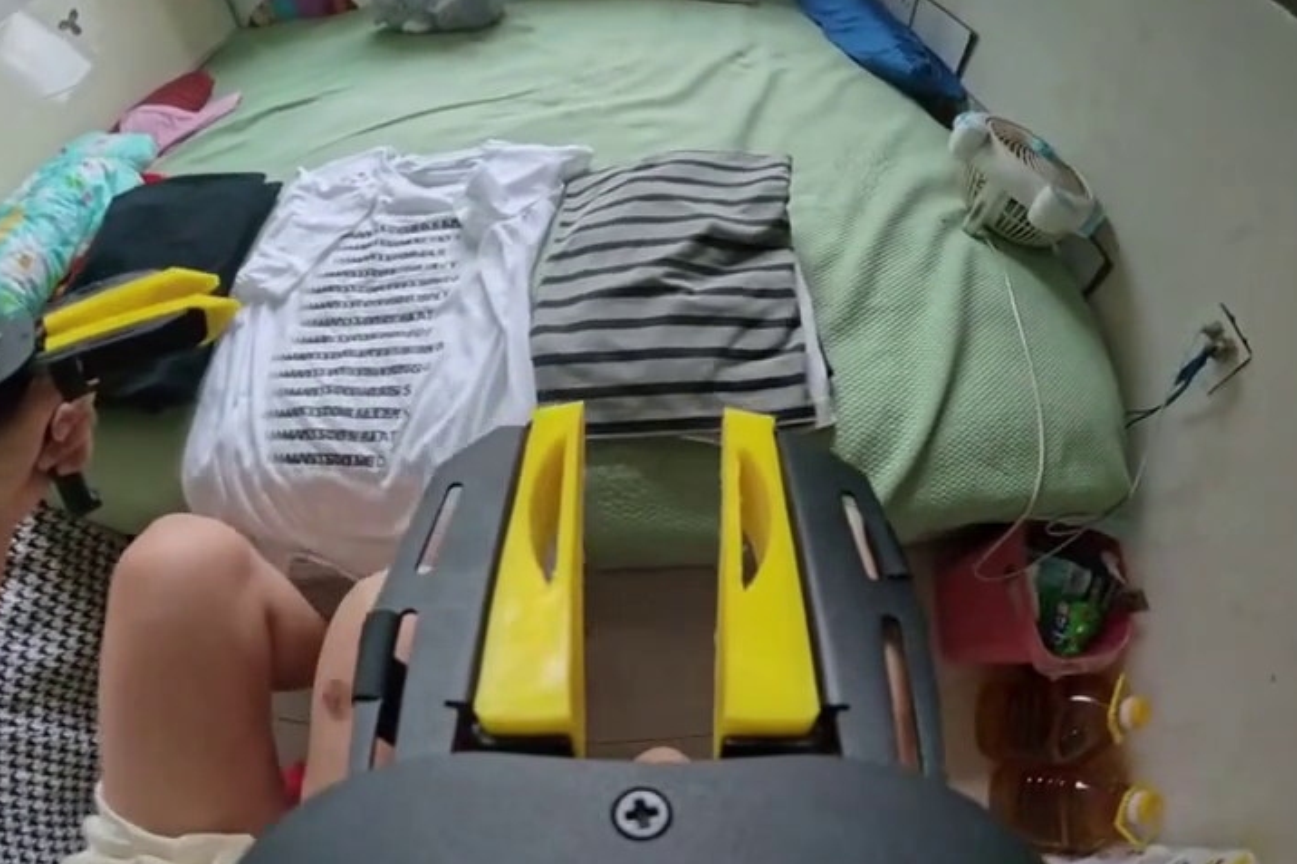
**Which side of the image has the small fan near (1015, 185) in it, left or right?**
right

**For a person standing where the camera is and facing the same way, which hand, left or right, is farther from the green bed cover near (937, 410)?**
left

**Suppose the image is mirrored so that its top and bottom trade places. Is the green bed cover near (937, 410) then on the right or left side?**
right

